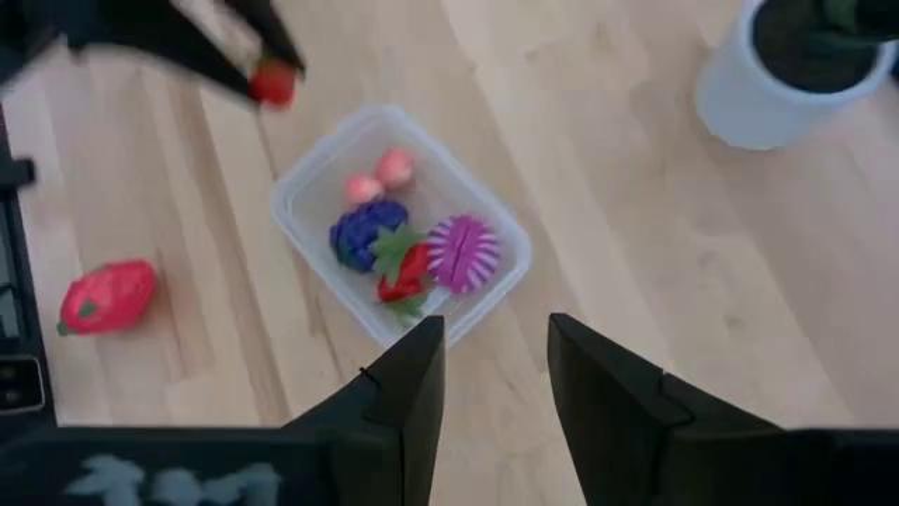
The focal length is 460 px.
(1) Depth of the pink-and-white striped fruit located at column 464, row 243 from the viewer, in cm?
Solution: 31.3 cm
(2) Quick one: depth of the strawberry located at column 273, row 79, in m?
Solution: 0.224 m
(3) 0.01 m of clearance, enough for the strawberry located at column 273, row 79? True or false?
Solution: False
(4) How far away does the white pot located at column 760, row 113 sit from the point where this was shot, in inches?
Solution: 12.2 in
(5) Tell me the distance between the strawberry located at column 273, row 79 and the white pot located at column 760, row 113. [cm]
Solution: 31.5 cm
